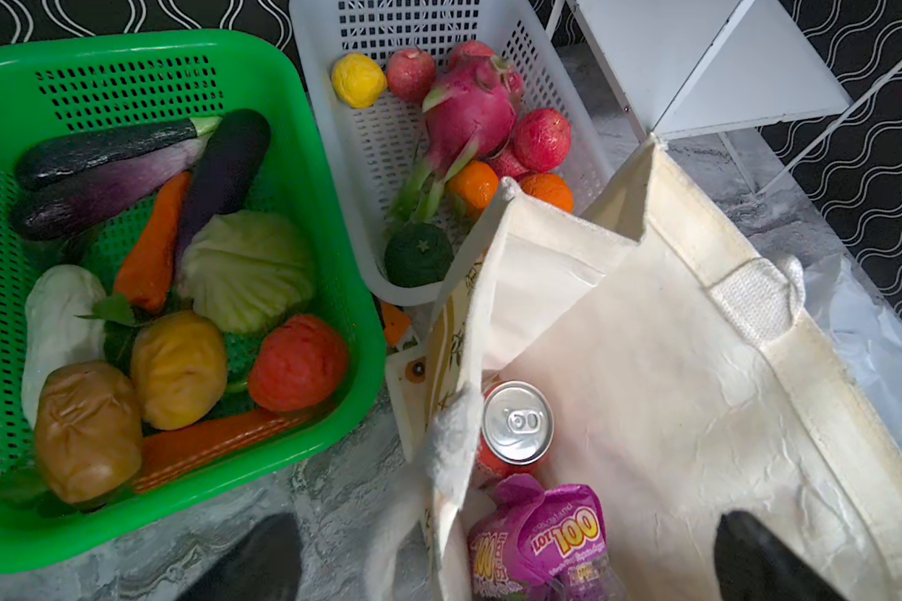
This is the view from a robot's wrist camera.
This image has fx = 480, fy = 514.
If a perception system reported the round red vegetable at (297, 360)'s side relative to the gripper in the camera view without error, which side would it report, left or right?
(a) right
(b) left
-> b
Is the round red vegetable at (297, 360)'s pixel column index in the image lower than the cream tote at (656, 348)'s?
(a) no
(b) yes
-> b
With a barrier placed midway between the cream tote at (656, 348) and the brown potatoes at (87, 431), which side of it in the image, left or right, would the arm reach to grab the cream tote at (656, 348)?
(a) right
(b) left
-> a
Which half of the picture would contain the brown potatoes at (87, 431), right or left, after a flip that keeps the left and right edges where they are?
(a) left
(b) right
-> a
